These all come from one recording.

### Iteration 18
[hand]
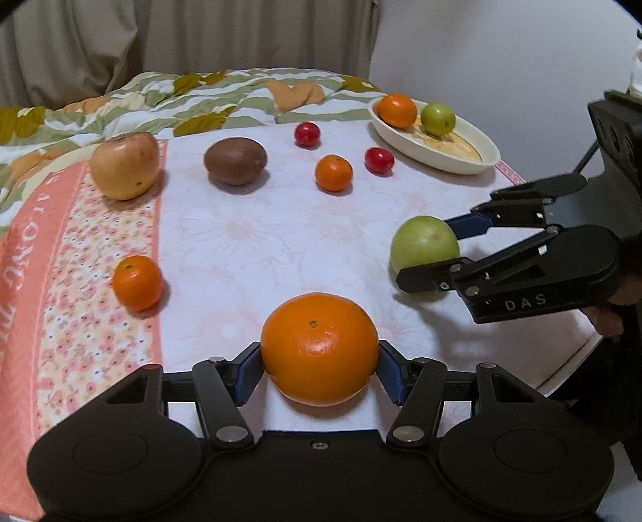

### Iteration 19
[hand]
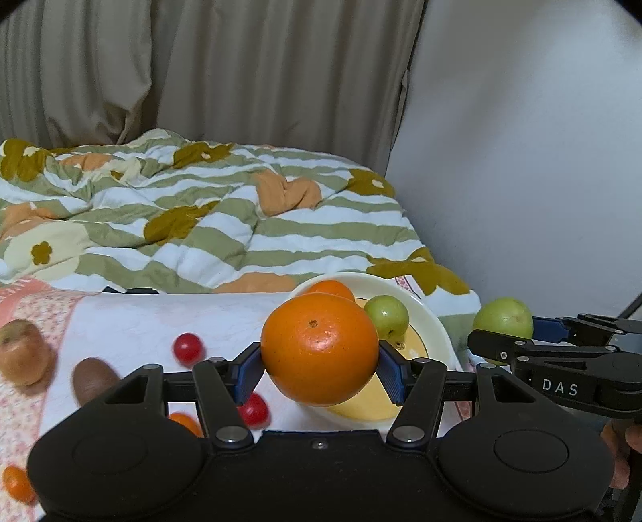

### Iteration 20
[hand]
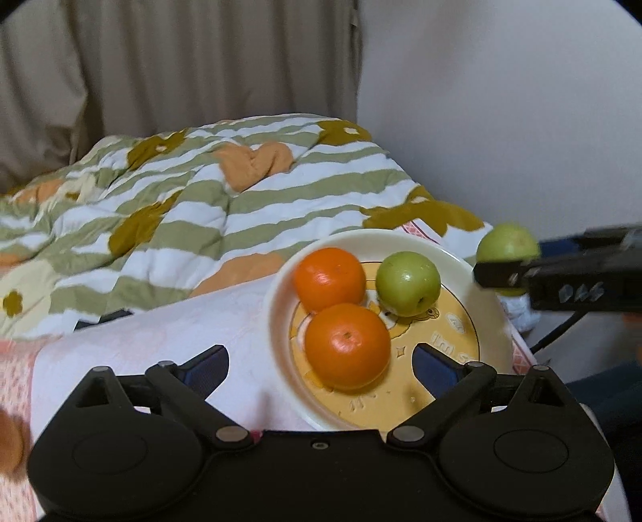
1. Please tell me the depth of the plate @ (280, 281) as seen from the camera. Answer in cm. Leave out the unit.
23.4
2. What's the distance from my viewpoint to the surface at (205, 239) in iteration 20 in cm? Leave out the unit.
54.6
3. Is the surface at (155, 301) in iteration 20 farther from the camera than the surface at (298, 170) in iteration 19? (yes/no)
No
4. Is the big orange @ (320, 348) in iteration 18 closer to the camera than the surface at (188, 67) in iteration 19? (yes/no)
Yes
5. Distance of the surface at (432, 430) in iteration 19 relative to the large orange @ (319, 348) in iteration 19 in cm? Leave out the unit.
6.5
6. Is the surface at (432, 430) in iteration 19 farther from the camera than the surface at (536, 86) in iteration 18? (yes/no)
No
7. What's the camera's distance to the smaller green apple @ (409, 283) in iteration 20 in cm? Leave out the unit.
22.4
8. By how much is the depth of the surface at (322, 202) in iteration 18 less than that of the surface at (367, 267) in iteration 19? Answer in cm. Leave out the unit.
38.1
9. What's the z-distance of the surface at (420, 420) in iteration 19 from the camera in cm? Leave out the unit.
6.8
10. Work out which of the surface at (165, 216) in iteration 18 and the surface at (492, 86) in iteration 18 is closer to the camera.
surface at (165, 216) in iteration 18
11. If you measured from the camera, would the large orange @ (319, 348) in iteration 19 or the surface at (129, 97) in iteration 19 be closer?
large orange @ (319, 348) in iteration 19
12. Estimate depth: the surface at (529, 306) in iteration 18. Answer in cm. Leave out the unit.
11.5
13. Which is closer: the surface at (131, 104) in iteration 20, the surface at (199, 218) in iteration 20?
surface at (199, 218) in iteration 20
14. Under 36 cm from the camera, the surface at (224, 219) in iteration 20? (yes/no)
No
